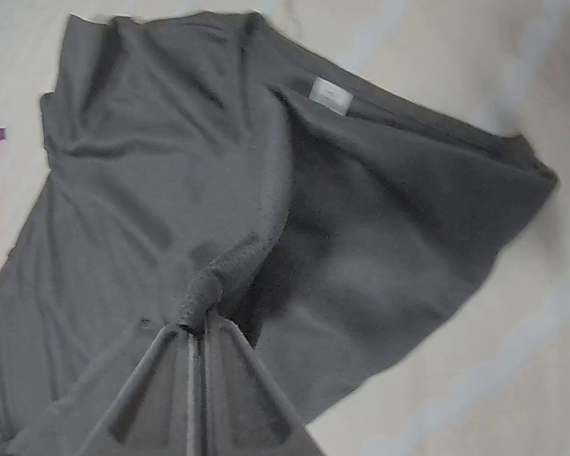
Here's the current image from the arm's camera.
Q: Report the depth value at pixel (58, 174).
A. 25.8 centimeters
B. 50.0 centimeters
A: A.
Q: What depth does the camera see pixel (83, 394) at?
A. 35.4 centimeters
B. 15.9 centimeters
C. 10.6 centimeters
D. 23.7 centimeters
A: D.
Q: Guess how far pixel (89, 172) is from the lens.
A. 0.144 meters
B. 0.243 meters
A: B.
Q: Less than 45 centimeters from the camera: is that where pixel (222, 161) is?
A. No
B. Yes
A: B.
